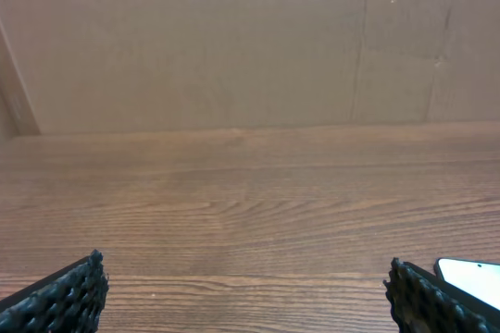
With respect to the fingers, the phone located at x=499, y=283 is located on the right.
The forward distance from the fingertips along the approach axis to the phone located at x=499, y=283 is 125 millimetres.
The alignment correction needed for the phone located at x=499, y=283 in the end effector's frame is 226 millimetres to the right and 140 millimetres down.
